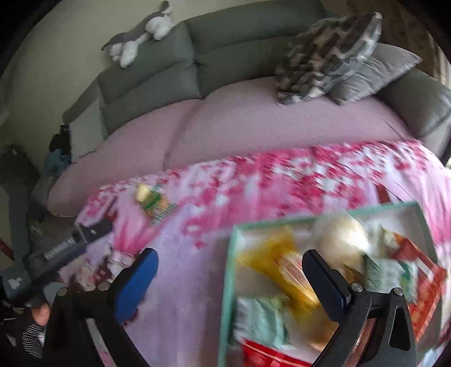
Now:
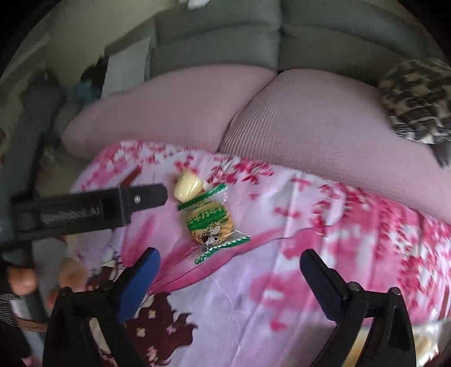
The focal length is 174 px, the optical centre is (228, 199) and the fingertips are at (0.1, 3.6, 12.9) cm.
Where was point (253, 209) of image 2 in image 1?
[177, 190]
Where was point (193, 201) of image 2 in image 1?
[146, 198]
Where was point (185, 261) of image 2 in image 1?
[146, 229]
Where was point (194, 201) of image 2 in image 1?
[146, 198]
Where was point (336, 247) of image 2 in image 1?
[228, 191]
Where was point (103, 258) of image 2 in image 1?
[103, 252]
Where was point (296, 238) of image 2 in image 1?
[202, 195]
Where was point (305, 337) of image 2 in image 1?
[218, 245]
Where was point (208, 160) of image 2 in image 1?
[153, 177]
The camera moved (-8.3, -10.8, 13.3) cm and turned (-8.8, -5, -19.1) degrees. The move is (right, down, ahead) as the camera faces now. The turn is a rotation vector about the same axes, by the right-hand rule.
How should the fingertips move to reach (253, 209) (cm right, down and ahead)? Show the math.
Same point in image 1: (177, 190)
Lens distortion: small
With the camera's turn undone = (177, 190) rotated by (8.8, 5, 19.1) degrees = (202, 150)
Disparity in y = 150 - 209 = -59 px
Pixels from centre = 150 - 199 = -49 px
Depth = (focal length × move down - pixels from centre × move ahead) / disparity = (174 × (-10.8) - (-49) × 13.3) / (-59) = (-1879.2 - (-651.7)) / (-59) = -1227.5 / (-59) = 20.8 cm
Right of the camera = (x - centre x) × depth / focal length = (253 - 228) × 20.8 / 174 = 3.0 cm
Down from the camera = (y - centre y) × depth / focal length = (209 - 199) × 20.8 / 174 = 1.2 cm
Offset = (right, down, depth) - fingertips = (3.0, 1.2, 20.8) - (0.1, 3.6, 12.9) = (2.9, -2.4, 7.9) cm
Between the fingers? no
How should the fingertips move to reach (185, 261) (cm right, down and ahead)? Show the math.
Same point in image 1: (146, 229)
Lens distortion: small
With the camera's turn undone = (146, 229) rotated by (8.8, 5, 19.1) degrees = (163, 177)
Disparity in y = 177 - 261 = -84 px
Pixels from centre = 177 - 199 = -22 px
Depth = (focal length × move down - pixels from centre × move ahead) / disparity = (174 × (-10.8) - (-22) × 13.3) / (-84) = (-1879.2 - (-292.6)) / (-84) = -1586.6 / (-84) = 18.9 cm
Right of the camera ≈ -5.1 cm
Down from the camera ≈ 7.3 cm
Offset = (right, down, depth) - fingertips = (-5.1, 7.3, 18.9) - (0.1, 3.6, 12.9) = (-5.2, 3.7, 6.0) cm
Between the fingers? no
